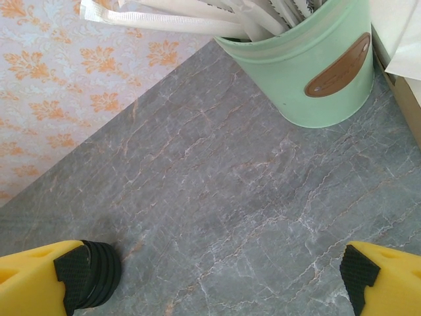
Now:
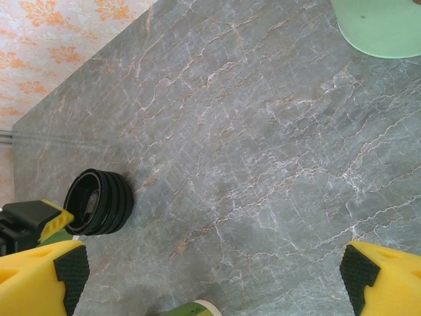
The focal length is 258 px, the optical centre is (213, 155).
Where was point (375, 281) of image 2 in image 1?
on the gripper
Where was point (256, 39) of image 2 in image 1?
[220, 120]
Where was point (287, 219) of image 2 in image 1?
[261, 265]
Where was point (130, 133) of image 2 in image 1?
[118, 204]
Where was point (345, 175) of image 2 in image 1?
[300, 219]
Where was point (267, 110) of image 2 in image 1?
[234, 173]
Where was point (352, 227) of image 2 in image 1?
[313, 263]
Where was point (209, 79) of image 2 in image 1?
[186, 153]
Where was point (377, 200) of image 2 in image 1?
[327, 237]
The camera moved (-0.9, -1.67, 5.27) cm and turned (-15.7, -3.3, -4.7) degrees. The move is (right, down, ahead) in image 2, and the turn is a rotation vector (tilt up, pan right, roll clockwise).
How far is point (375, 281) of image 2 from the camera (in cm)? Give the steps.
Same point in image 1: it moves with the camera, so can't triangulate
Estimated depth ≈ 7.5 cm
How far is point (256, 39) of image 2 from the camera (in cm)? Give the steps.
Same point in image 1: (220, 120)
Lens distortion: small
With the camera's turn undone = (220, 120) rotated by (15.7, 3.3, 4.7) degrees = (242, 44)
Parallax in x = 242 - 256 = -14 px
Pixels from centre = 242 - 213 = 29 px
Depth = (focal length × move right - pixels from centre × move ahead) / parallax = (258 × (-0.9) - 29 × 5.27) / (-14) = (-232.2 - 152.83) / (-14) = -385.03 / (-14) = 27.5 cm
